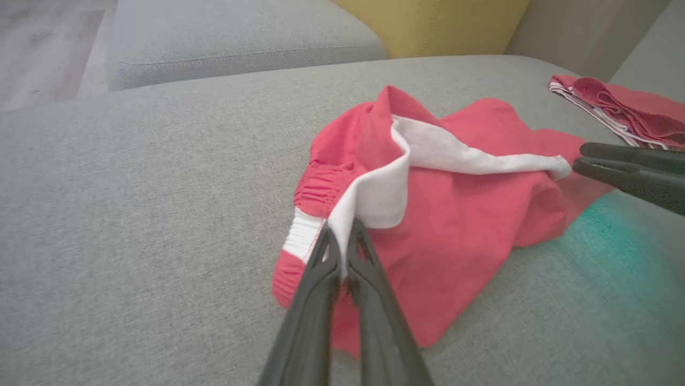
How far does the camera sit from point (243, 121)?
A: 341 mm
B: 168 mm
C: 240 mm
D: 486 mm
C
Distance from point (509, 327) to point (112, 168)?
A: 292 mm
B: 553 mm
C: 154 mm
A
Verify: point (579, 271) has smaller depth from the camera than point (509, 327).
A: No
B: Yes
A
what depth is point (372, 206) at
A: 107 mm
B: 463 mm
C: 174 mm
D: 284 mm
A
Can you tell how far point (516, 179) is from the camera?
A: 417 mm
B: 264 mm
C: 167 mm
C
